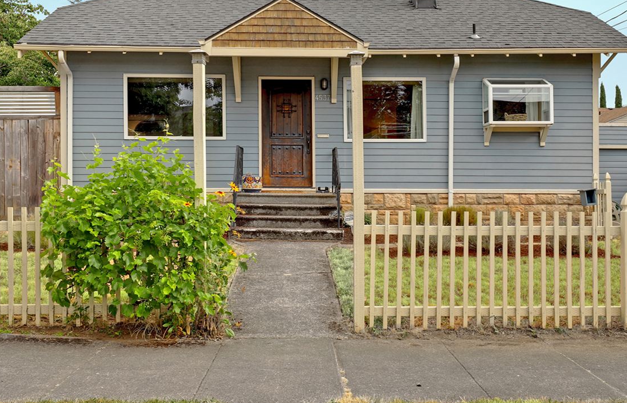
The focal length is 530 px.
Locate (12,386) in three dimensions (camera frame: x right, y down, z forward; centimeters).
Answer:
(-198, 122, 346)

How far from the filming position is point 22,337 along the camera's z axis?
4.46 metres

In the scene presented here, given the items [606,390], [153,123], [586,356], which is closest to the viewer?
[606,390]

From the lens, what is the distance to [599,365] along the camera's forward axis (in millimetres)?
4006

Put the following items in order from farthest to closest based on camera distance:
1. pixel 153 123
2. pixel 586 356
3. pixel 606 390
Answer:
1. pixel 153 123
2. pixel 586 356
3. pixel 606 390

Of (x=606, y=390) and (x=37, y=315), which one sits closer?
(x=606, y=390)

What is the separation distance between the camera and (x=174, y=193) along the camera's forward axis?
455cm

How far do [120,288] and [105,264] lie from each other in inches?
9.8

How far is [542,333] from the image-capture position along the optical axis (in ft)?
15.6

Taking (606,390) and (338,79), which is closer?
(606,390)

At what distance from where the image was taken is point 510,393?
3.45 m

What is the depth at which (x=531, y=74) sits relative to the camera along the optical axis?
10.9 metres

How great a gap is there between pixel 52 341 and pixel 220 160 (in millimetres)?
6612

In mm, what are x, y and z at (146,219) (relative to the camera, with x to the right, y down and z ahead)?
(-1380, 146, 4332)

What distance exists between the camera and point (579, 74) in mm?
10930

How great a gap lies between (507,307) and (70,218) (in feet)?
12.7

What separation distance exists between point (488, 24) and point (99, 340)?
34.3ft

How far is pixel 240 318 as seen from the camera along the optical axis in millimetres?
5103

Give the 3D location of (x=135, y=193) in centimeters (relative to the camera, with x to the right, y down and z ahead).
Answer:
(-150, -7, 442)

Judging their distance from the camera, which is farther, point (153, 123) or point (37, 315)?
point (153, 123)

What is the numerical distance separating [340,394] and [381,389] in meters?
0.30

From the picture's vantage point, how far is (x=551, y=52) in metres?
10.4

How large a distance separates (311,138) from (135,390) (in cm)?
817
